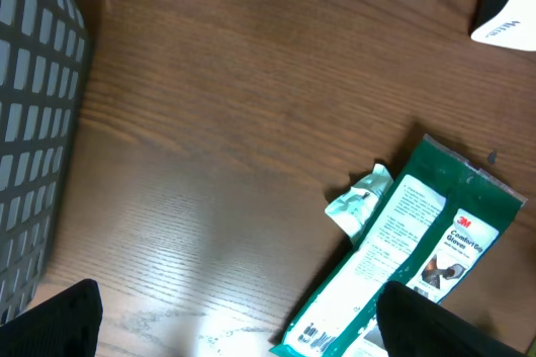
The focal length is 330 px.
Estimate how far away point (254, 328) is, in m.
0.404
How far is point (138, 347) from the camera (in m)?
0.406
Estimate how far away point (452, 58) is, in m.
0.360
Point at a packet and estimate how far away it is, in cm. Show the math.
Pixel: (350, 210)
Endpoints: (340, 225), (392, 180)
Apparent size = √((392 − 340)² + (225 − 180)²) = 69 px
Actual size ≈ 7.6 cm
Depth = focal length × actual size ÷ apparent size = 330 × 7.6 ÷ 69 = 36.3 cm
